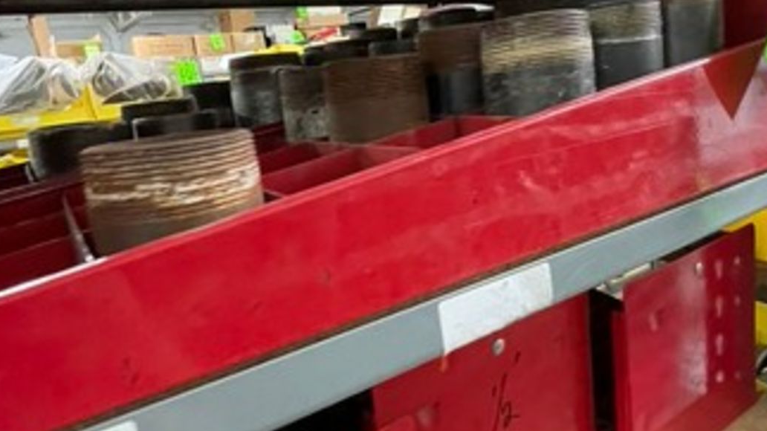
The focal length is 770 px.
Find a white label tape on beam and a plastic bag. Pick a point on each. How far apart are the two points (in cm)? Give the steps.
White label tape on beam: at (495, 305), depth ≈ 35.5 cm
Plastic bag: at (13, 84), depth ≈ 152.1 cm
Difference across the image ≈ 85.5 cm
Depth difference = 152.1 − 35.5 = 116.6 cm
Distance = √(difference across the image² + depth difference²) = √(85.5² + 116.6²) = 144.6 cm
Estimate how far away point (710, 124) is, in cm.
43.8
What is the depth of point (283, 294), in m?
0.307
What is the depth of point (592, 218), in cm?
39.4
